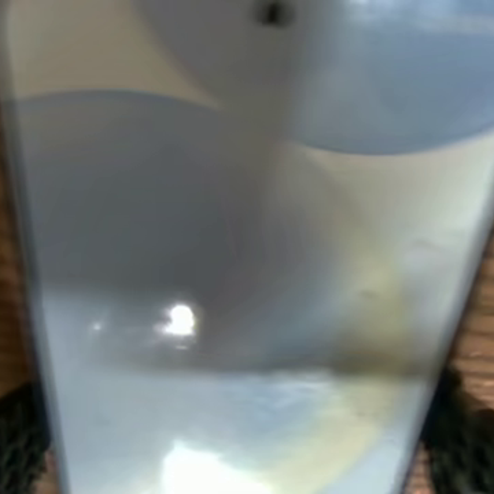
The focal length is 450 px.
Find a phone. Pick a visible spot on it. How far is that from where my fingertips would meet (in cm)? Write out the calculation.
Where the fingertips would meet: at (214, 405), depth ≈ 9.5 cm
Phone: at (262, 144), depth ≈ 6.4 cm
Ahead = object depth − fingertip depth = 6.4 − 9.5 = -3.1 cm
Right of the fingertips ≈ 0.7 cm
Down from the fingertips ≈ -4.9 cm
Distance = √(ahead² + right² + down²) = √((-3.1)² + 0.7² + (-4.9)²) = 5.8 cm
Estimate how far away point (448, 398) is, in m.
0.087
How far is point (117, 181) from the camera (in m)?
0.068
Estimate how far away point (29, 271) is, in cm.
7.9
